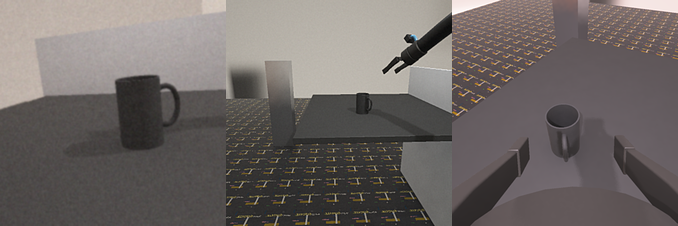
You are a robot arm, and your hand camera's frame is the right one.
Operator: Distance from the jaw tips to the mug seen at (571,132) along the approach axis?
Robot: approx. 0.200 meters
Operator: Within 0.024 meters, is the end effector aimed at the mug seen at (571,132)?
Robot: no
